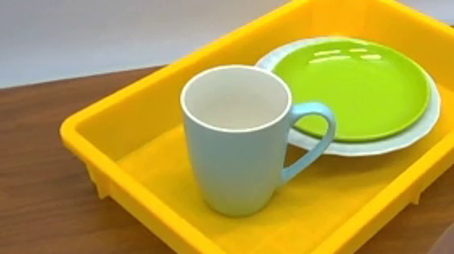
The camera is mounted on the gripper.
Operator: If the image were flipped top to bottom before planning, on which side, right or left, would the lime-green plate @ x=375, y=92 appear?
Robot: Right
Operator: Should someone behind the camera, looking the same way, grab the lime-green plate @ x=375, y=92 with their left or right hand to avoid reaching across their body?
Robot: Right
